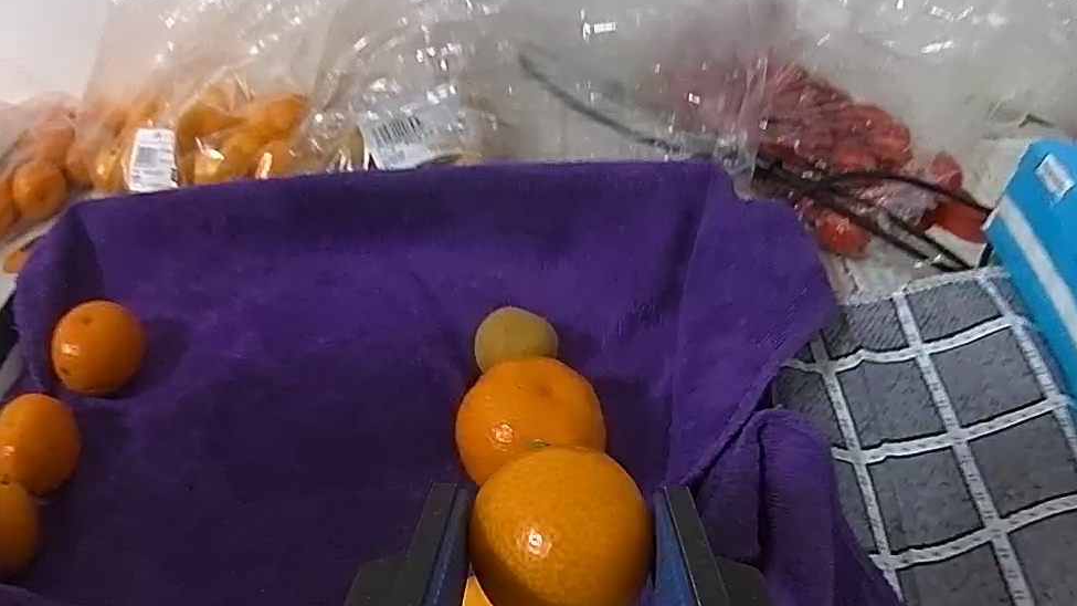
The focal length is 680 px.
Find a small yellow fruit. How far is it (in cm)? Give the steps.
Location: (506, 335)
Endpoints: (474, 343), (552, 326)
Span in pixels = √((552 - 474)² + (343 - 326)²) = 80 px
Actual span ≈ 2.7 cm
Distance from the camera = focal length · actual span / span in pixels = 680 · 2.7 / 80 = 23.0 cm
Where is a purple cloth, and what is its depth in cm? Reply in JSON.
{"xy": [280, 436], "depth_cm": 22.5}
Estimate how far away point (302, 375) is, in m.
0.244
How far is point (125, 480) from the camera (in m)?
0.213
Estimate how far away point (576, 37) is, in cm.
24.8
